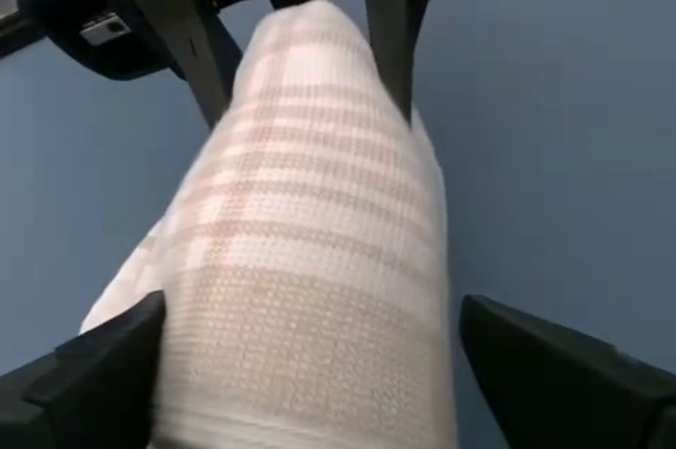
> How far should you strafe to line up with the roll seen at (312, 324)? Reply in plain English.
The side-to-side move that centers the gripper on the roll seen at (312, 324) is 0.4 centimeters left.
